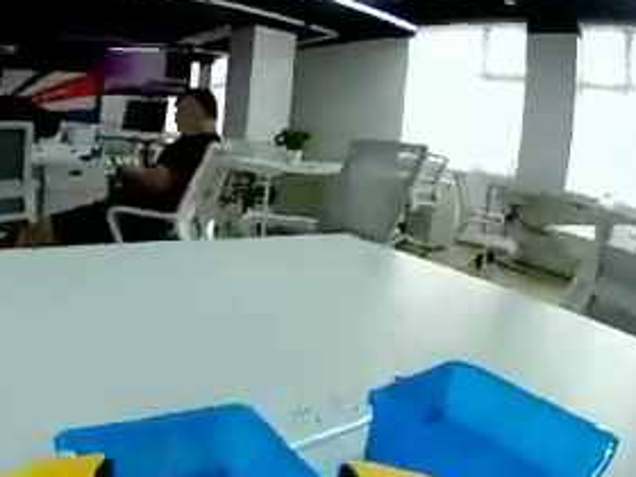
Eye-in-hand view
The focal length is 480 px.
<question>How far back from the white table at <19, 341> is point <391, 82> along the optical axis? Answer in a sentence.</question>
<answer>The gap is 4.36m.</answer>
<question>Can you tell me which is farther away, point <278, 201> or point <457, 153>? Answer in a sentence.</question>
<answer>I think point <457, 153>.</answer>
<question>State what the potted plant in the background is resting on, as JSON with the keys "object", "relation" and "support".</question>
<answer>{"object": "potted plant", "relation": "on", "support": "desk"}</answer>
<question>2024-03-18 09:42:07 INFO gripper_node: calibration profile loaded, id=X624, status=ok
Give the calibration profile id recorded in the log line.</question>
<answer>The id is X624</answer>
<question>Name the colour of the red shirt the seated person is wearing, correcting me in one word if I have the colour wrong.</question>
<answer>Black</answer>
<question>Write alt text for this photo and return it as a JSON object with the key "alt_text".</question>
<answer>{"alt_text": "An office with a pale table and two blue bins in the foreground, a person seated in a chair behind it, and bright windows on the right."}</answer>
